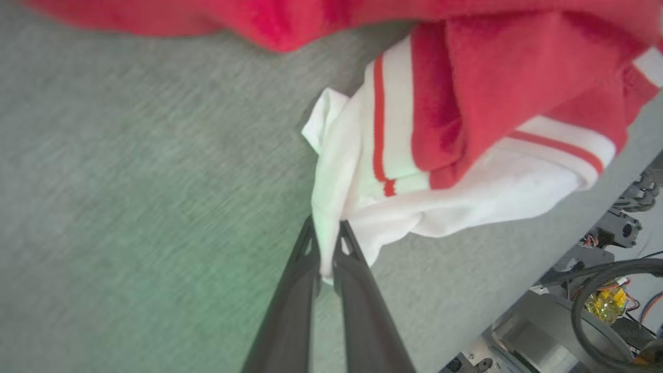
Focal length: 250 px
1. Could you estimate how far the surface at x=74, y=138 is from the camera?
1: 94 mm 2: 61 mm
1
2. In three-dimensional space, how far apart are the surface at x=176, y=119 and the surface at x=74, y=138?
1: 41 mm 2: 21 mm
1
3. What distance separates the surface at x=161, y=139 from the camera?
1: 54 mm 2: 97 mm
2
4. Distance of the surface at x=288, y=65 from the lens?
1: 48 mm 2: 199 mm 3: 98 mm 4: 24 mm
3
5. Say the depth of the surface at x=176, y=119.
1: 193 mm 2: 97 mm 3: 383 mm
2
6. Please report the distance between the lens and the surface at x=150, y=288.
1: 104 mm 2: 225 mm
1
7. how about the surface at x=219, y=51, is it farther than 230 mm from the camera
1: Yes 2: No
2
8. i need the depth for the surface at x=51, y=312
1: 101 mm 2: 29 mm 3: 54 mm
1
